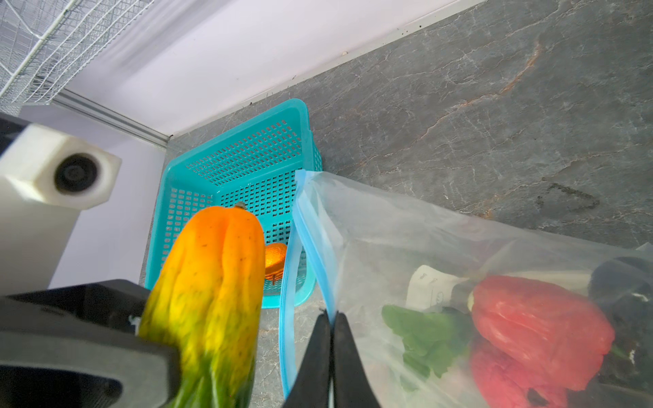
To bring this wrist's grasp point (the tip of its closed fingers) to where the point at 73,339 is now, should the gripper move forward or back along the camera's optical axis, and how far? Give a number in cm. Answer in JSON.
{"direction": "back", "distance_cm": 2.0}

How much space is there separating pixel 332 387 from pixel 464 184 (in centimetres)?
29.7

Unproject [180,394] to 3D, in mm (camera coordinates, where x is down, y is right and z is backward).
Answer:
(66, -53, -81)

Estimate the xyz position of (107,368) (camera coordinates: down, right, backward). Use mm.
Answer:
(53, -73, -74)

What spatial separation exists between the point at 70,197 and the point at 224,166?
1.162 ft

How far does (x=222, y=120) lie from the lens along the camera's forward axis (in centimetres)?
60.7

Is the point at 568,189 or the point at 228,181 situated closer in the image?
the point at 568,189

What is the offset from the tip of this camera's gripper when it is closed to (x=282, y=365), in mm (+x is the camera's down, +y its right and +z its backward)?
(50, -29, -51)

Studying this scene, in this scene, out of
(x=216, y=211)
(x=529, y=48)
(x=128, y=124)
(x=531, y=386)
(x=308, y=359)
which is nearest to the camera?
(x=308, y=359)

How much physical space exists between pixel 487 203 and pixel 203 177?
51.0cm

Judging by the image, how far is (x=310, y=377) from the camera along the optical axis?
0.062m

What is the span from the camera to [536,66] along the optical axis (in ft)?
0.958

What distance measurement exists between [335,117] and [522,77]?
272mm

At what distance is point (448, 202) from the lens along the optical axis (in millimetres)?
301

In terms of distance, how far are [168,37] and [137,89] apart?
20.6cm

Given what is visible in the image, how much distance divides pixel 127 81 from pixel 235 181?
362 millimetres

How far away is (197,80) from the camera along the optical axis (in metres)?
0.540

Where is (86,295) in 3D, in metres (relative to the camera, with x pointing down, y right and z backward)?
(0.050, -0.132, -0.123)

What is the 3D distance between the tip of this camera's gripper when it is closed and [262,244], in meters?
0.046

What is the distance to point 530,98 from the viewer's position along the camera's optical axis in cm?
28.6

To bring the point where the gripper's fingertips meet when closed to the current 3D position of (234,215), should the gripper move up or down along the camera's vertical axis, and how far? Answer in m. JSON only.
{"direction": "up", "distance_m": 0.042}

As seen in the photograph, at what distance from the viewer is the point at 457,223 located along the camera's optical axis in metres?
0.289

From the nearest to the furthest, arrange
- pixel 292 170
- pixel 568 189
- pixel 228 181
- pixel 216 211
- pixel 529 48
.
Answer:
pixel 216 211, pixel 568 189, pixel 529 48, pixel 292 170, pixel 228 181

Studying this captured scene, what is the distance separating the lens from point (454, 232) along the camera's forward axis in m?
0.288

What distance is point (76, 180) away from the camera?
11.8 cm

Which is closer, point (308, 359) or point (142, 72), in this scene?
point (308, 359)

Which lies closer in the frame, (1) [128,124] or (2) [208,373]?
(2) [208,373]
